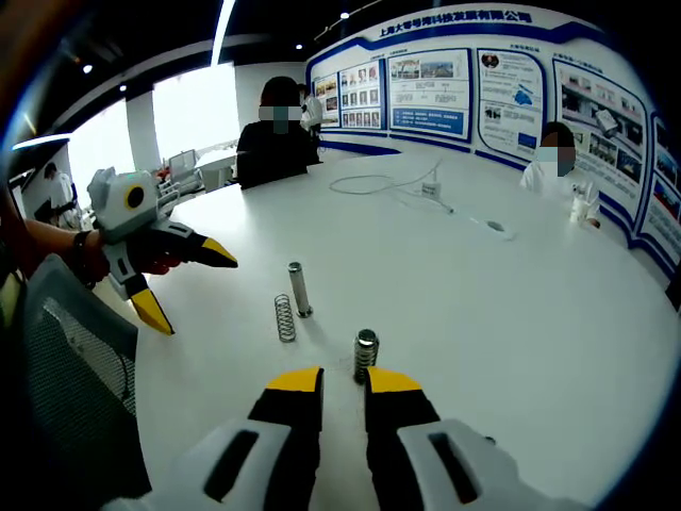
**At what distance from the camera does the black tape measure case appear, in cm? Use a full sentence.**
This photo doesn't show any black tape measure case.

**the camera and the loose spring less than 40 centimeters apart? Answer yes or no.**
yes

